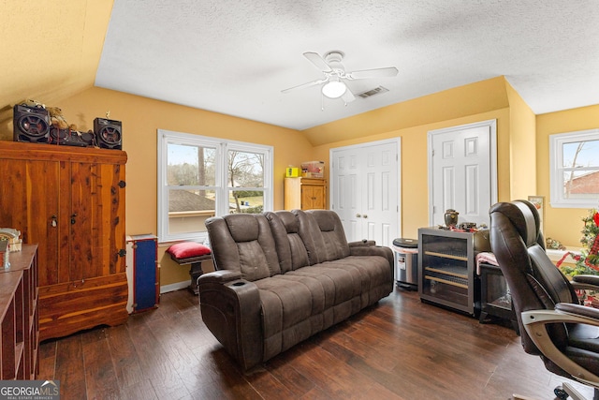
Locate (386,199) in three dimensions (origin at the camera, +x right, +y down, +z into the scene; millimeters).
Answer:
(1496, -16, 4551)

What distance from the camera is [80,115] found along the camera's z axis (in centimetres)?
313

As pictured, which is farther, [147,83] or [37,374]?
[147,83]

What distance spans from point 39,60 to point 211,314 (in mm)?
2428

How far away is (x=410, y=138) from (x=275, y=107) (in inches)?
86.2

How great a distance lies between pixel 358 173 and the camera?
194 inches

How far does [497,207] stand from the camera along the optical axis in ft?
5.22

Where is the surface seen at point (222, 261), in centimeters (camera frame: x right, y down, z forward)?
(-72, 57, 245)

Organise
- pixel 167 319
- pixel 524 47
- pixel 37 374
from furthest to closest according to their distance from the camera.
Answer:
1. pixel 167 319
2. pixel 524 47
3. pixel 37 374

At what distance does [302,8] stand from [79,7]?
57.3 inches

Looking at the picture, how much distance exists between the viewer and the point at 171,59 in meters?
2.60

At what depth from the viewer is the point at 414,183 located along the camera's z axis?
13.7 feet

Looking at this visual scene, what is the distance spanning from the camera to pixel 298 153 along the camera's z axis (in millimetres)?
5523

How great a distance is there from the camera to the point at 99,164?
2.67 m

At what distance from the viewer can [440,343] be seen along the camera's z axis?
91.4 inches

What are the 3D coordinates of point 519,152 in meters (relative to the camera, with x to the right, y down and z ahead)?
(3.05, -0.66, 3.64)

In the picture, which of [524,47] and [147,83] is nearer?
[524,47]

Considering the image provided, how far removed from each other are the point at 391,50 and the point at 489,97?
1.70 m

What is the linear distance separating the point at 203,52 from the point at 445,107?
3129mm

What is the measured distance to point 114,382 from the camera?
1.85m

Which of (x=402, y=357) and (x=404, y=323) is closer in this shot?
(x=402, y=357)

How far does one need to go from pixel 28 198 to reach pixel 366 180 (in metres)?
4.41

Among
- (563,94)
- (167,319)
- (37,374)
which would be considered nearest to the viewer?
(37,374)
